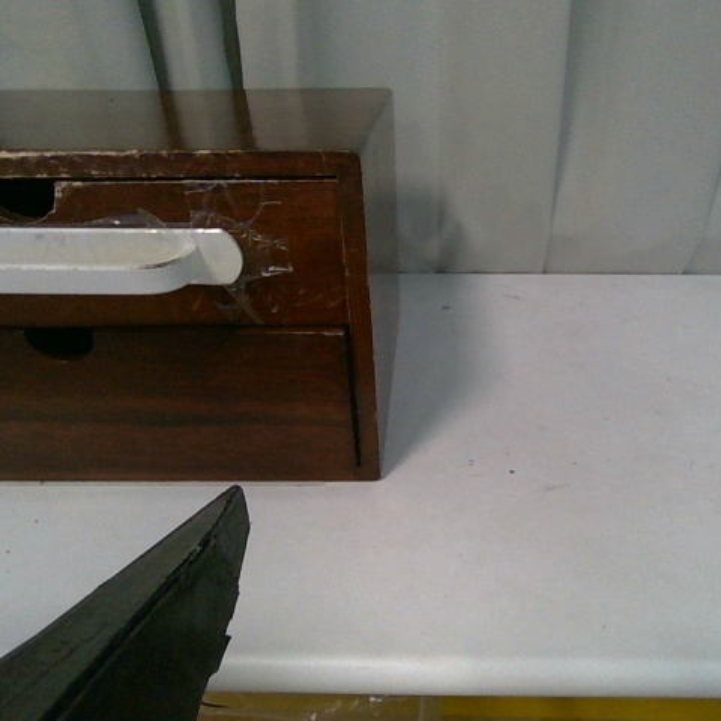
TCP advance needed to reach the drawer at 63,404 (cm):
21.9
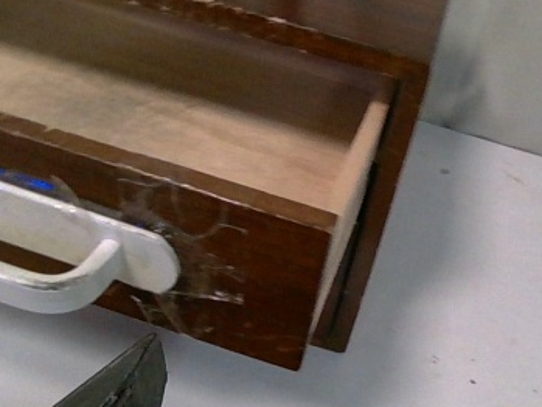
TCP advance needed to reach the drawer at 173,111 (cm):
25.8
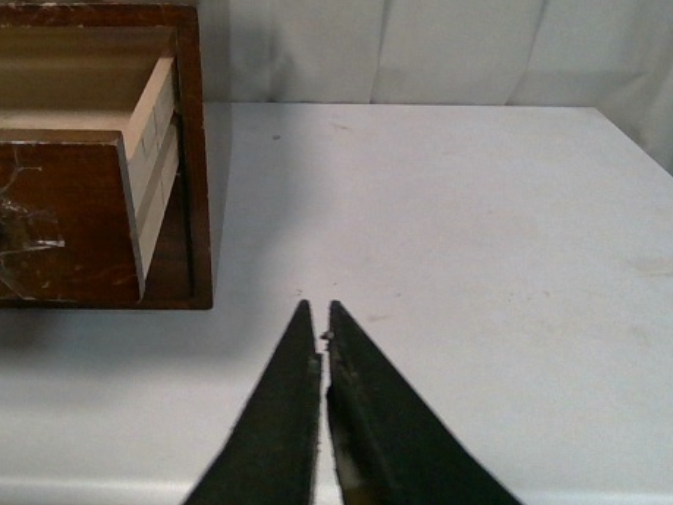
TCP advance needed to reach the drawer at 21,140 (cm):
10.7
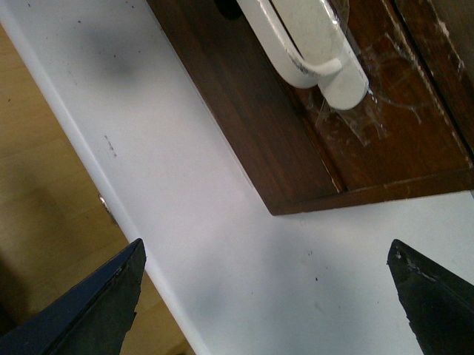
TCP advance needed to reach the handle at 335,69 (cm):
8.7
